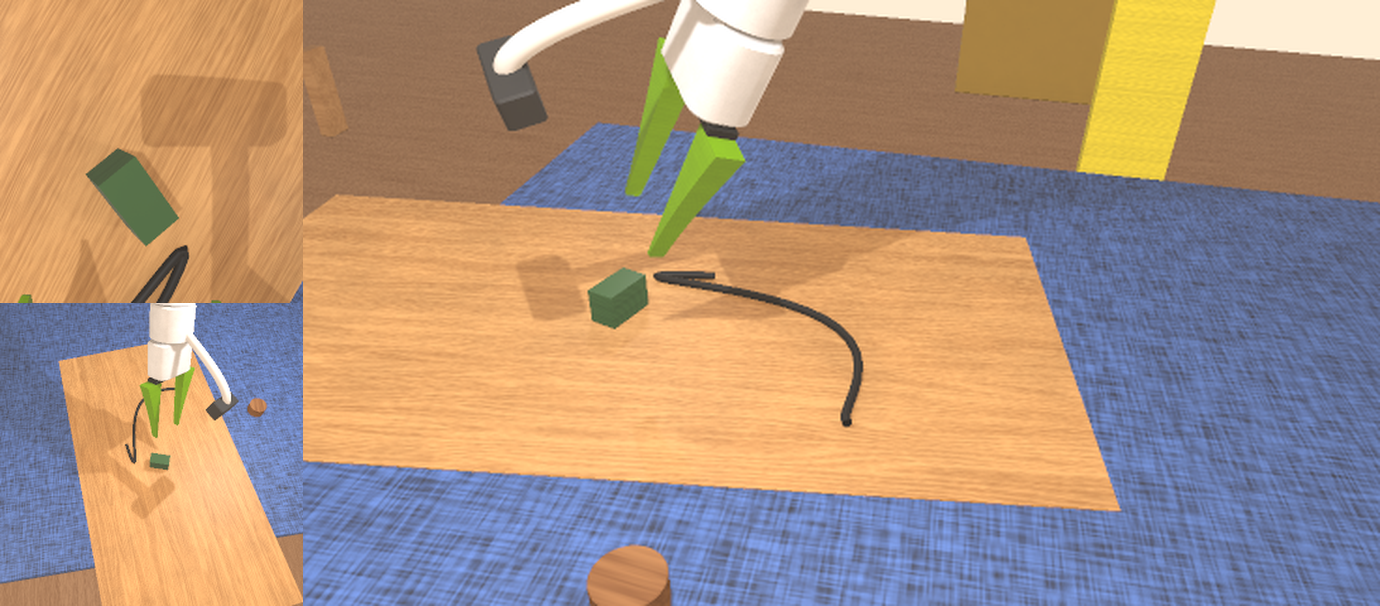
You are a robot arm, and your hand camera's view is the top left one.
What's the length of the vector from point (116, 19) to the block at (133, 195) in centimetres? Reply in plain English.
Estimated: 9.4 cm.
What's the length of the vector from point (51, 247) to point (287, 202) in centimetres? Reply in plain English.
Estimated: 16.4 cm.
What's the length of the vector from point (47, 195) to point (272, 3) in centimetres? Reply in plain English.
Estimated: 18.5 cm.
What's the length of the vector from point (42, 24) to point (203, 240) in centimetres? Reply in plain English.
Estimated: 16.0 cm.
